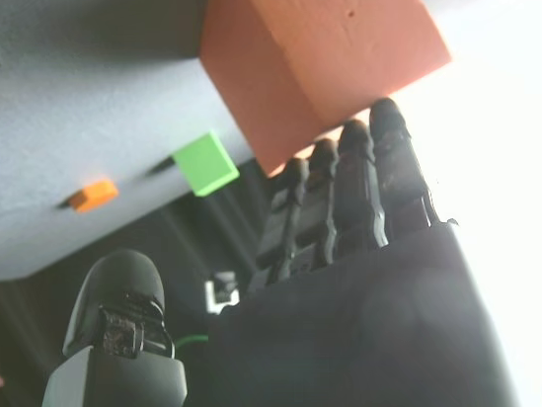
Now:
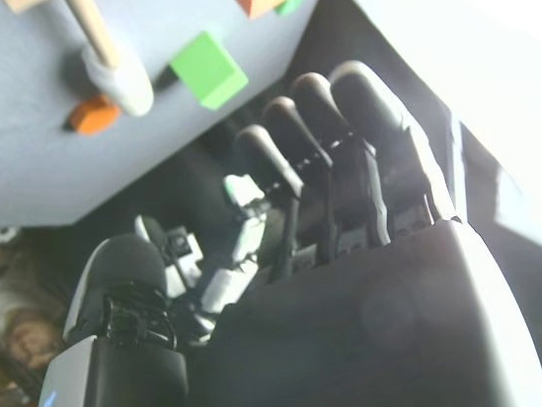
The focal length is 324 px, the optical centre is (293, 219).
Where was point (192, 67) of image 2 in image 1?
[192, 162]
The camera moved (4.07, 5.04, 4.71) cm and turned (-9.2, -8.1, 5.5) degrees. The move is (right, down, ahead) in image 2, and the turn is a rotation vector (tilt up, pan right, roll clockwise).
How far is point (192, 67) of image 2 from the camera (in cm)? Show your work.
Same point in image 1: (192, 162)
Lens distortion: small
With the camera's turn undone = (192, 162) rotated by (9.2, 8.1, -5.5) degrees = (230, 117)
Shift in y = 117 - 67 = 50 px
Pixels from centre = 117 - 219 = -102 px
Depth = (focal length · move down - pixels from centre · move ahead) / shift = (324 · 5.04 - (-102) · 4.71) / 50 = (1632.96 - (-480.42)) / 50 = 2113.38 / 50 = 42.3 cm
